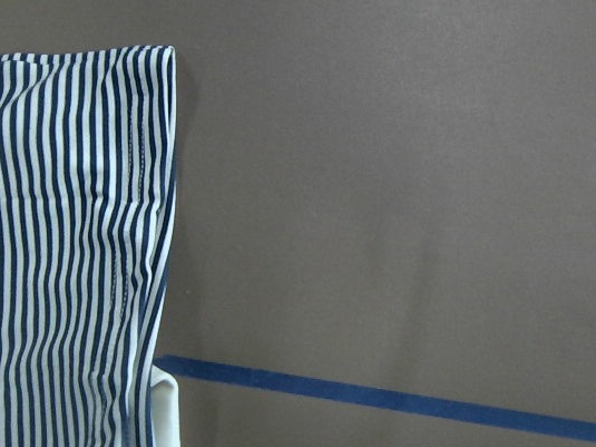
Query: For this image, is pixel x=166, y=79 less than 23 inches away from the camera?
Result: yes
Query: Between pixel x=166, y=79 and pixel x=563, y=264, what's the distance?
Result: 9.0 inches
Query: distance camera pixel x=563, y=264
Result: 10.5 inches
Query: distance from camera to pixel x=69, y=268?
Result: 10.2 inches
Query: i need the depth for pixel x=313, y=101
Result: 10.9 inches
Query: What distance separates pixel x=358, y=327 from the camera?
Result: 10.4 inches
Query: Give me the direct distance from pixel x=345, y=152 to pixel x=69, y=268.
Result: 6.0 inches
